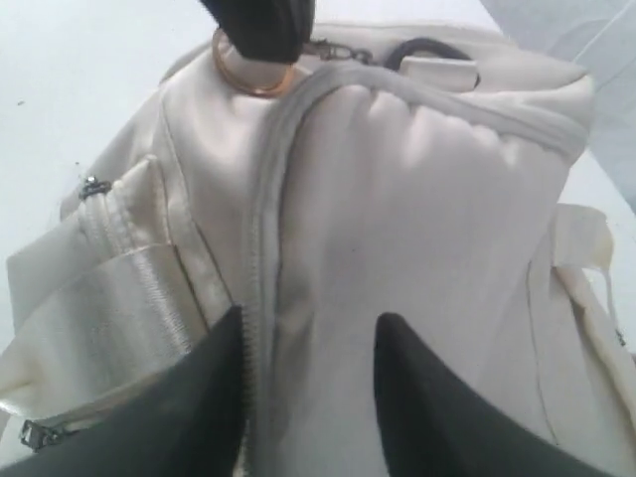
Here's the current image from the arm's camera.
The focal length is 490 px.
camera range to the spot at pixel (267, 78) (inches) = 6.5
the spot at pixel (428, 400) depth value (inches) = 3.2
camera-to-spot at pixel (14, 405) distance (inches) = 7.6
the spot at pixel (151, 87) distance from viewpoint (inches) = 15.2
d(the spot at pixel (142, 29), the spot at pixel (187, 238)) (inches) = 12.6
